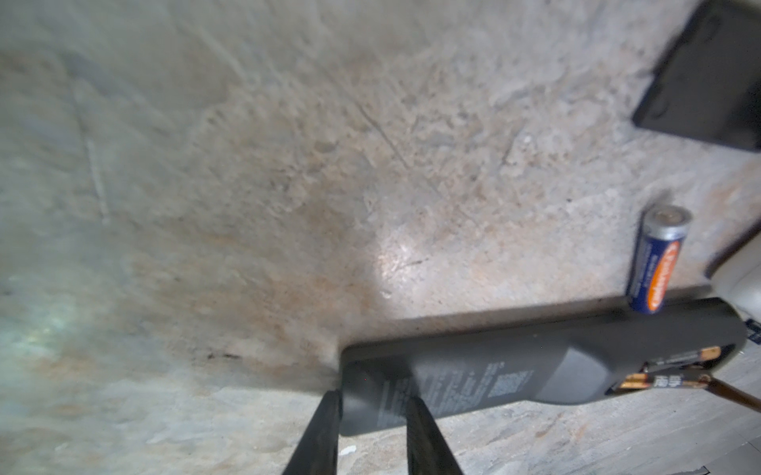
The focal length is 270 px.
### When shrinking the frame from the left edge only, which survives the crop longest, the black remote at x=474, y=382 or the loose battery at x=659, y=259? Return JSON.
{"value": "the loose battery"}

### In a mirror-image copy of this photo, is the black remote at x=474, y=382 to the left or right of the loose battery at x=659, y=259? Return JSON.
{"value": "right"}

